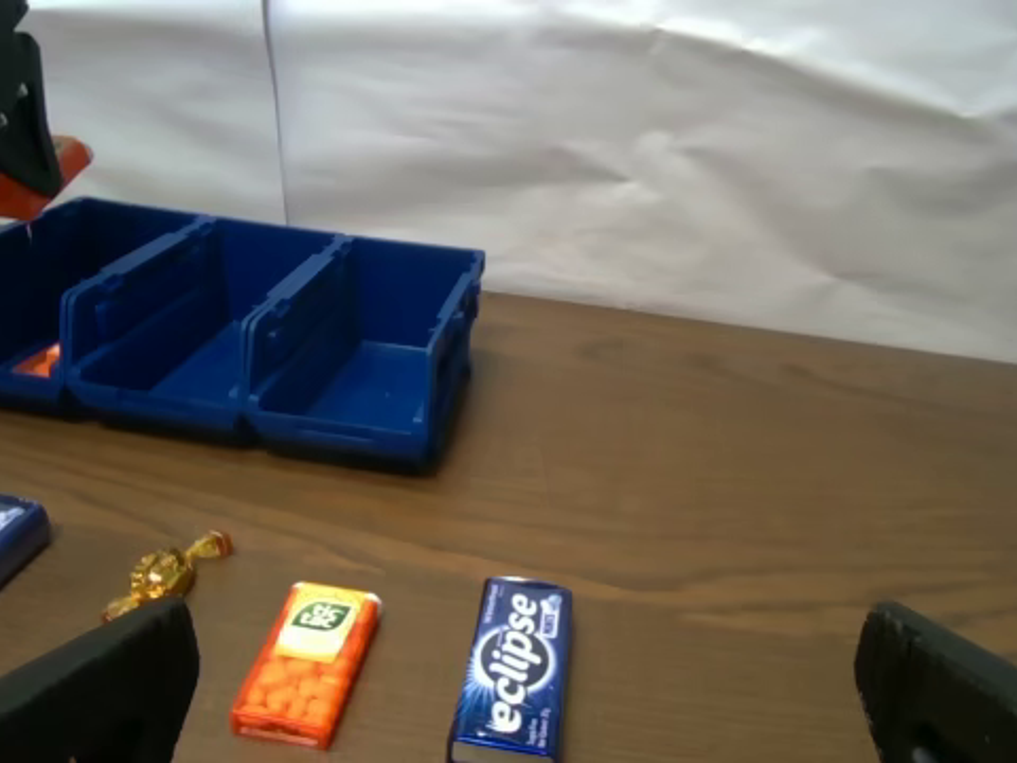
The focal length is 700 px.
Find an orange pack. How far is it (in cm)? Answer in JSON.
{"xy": [295, 689], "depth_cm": 25.6}
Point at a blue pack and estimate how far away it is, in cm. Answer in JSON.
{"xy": [507, 719], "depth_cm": 24.0}
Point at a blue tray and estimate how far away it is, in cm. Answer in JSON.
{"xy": [244, 329], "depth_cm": 36.0}
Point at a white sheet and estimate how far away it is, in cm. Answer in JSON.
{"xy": [907, 172], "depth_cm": 53.4}
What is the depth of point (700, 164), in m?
0.549
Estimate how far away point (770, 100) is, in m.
0.519
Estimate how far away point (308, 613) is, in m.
0.282
